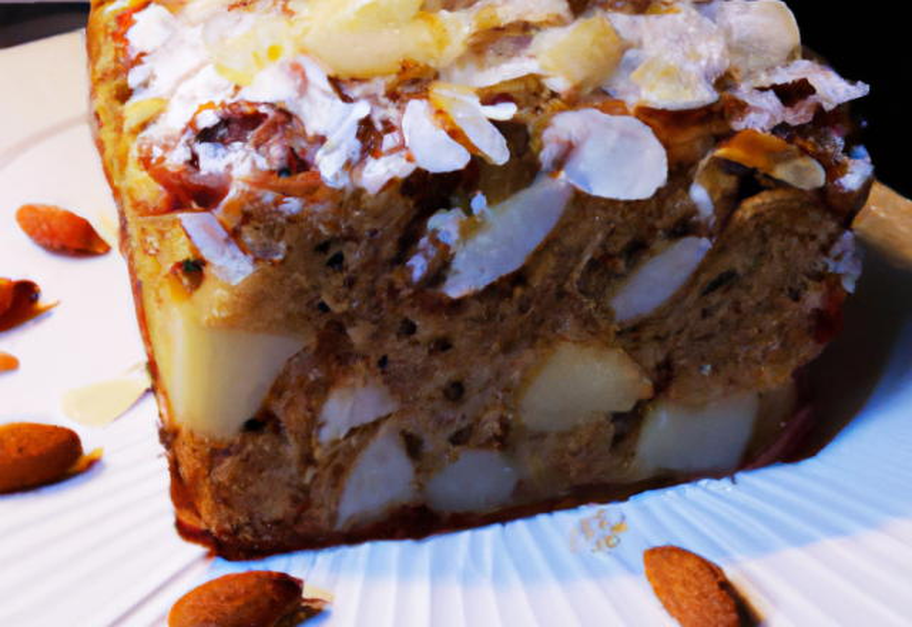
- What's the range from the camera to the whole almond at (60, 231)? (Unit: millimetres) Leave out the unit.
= 266
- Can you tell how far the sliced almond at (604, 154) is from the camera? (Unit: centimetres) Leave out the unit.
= 17.6
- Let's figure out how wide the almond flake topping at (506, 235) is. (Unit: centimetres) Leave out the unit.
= 0.9
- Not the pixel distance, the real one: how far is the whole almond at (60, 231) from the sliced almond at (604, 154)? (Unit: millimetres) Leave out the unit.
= 141
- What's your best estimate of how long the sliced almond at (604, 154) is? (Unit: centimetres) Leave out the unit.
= 1.9
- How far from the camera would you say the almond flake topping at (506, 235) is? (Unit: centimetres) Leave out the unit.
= 17.9
